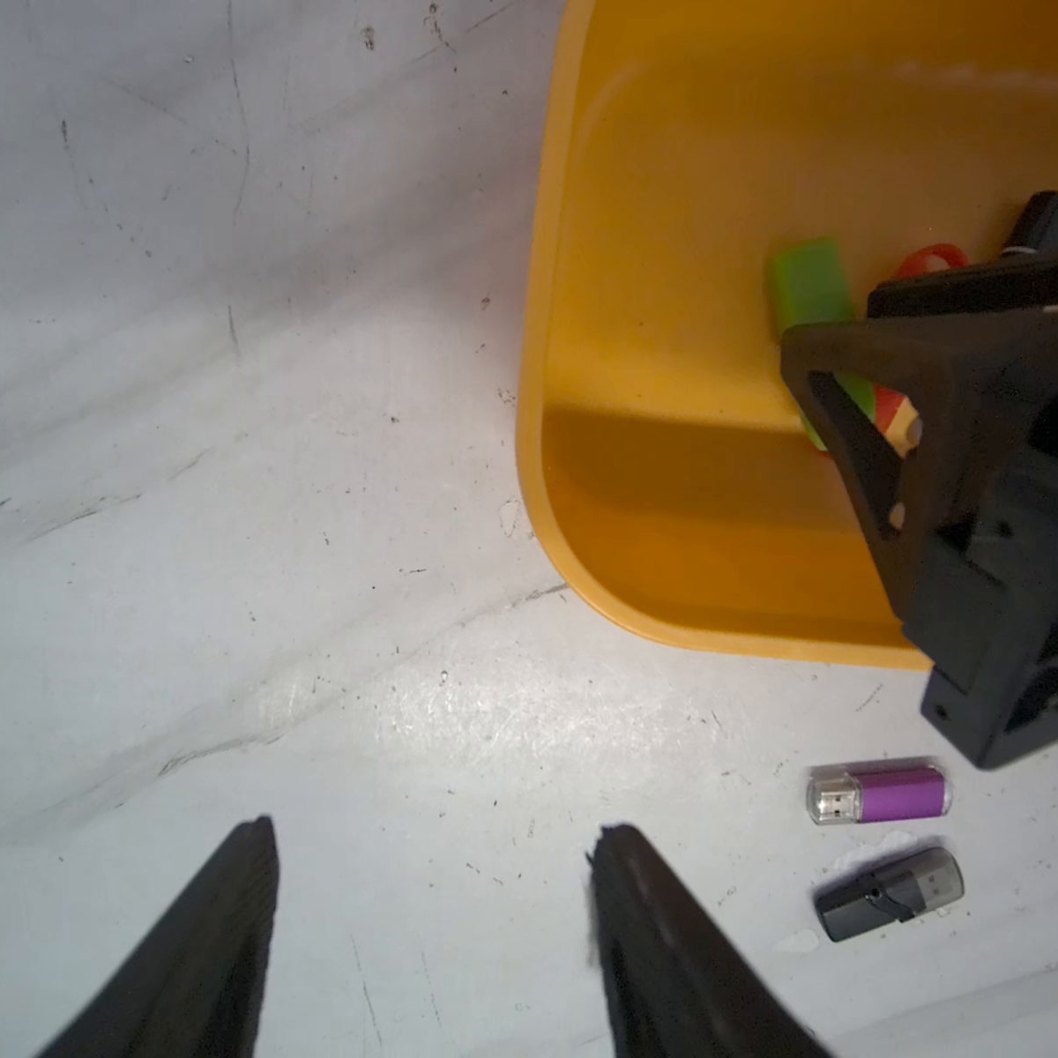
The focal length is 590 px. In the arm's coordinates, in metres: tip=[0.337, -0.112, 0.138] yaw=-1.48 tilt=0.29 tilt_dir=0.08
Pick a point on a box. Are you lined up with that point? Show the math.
Box: at (537, 412)
Going straight down, the gripper lands at: (446, 608)
Error right in the picture: about 0.021 m
Error up in the picture: about 0.065 m
Picture right, in the arm's axes = (cos(yaw), sin(yaw)) = (cos(-1.48), sin(-1.48)) = (0.091, -0.996)
Picture up, in the arm's axes = (-sin(yaw), cos(yaw)) = (0.996, 0.091)
Move = error right * picture right + error up * picture up = 0.021 * (0.091, -0.996) + 0.065 * (0.996, 0.091) = (0.067, -0.015) m
Goal = tip + move = (0.337, -0.112) + (0.067, -0.015) = (0.404, -0.127) m
Distance to move = sqrt(0.067^2 + (-0.015)^2) = 0.069 m
Lined up (within 0.02 m)? 0.069 >= 0.02, so no
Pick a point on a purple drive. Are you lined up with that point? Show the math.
Purple drive: at (889, 792)
Going straight down, the gripper lands at: (446, 608)
Error right in the picture: about 0.166 m
Error up in the picture: about -0.066 m
Picture right, in the arm's axes = (cos(yaw), sin(yaw)) = (cos(-1.48), sin(-1.48)) = (0.091, -0.996)
Picture up, in the arm's axes = (-sin(yaw), cos(yaw)) = (0.996, 0.091)
Move = error right * picture right + error up * picture up = 0.166 * (0.091, -0.996) + (-0.066) * (0.996, 0.091) = (-0.051, -0.171) m
Goal = tip + move = (0.337, -0.112) + (-0.051, -0.171) = (0.286, -0.283) m
Distance to move = sqrt((-0.051)^2 + (-0.171)^2) = 0.178 m
Lined up (within 0.02 m)? 0.178 >= 0.02, so no
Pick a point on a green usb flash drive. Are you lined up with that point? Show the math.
Green usb flash drive: at (806, 280)
Going straight down, the gripper lands at: (446, 608)
Error right in the picture: about 0.109 m
Error up in the picture: about 0.101 m
Picture right, in the arm's axes = (cos(yaw), sin(yaw)) = (cos(-1.48), sin(-1.48)) = (0.091, -0.996)
Picture up, in the arm's axes = (-sin(yaw), cos(yaw)) = (0.996, 0.091)
Move = error right * picture right + error up * picture up = 0.109 * (0.091, -0.996) + 0.101 * (0.996, 0.091) = (0.111, -0.099) m
Goal = tip + move = (0.337, -0.112) + (0.111, -0.099) = (0.448, -0.211) m
Distance to move = sqrt(0.111^2 + (-0.099)^2) = 0.149 m
Lined up (within 0.02 m)? 0.149 >= 0.02, so no
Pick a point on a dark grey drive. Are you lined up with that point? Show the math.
Dark grey drive: at (889, 892)
Going straight down, the gripper lands at: (446, 608)
Error right in the picture: about 0.171 m
Error up in the picture: about -0.107 m
Picture right, in the arm's axes = (cos(yaw), sin(yaw)) = (cos(-1.48), sin(-1.48)) = (0.091, -0.996)
Picture up, in the arm's axes = (-sin(yaw), cos(yaw)) = (0.996, 0.091)
Move = error right * picture right + error up * picture up = 0.171 * (0.091, -0.996) + (-0.107) * (0.996, 0.091) = (-0.091, -0.180) m
Goal = tip + move = (0.337, -0.112) + (-0.091, -0.180) = (0.246, -0.292) m
Distance to move = sqrt((-0.091)^2 + (-0.180)^2) = 0.202 m
Lined up (within 0.02 m)? 0.202 >= 0.02, so no
